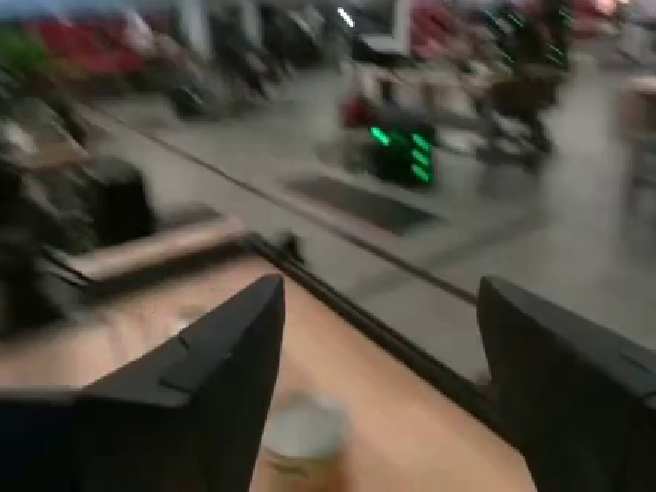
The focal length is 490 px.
Please say whether the can @ (304, 437) lies to the right of the robot's hand. (Y/N) Answer: N
how much further forward from fingertips to the can @ (304, 437)
No need to be exact. Answer: Approximately 18 centimeters
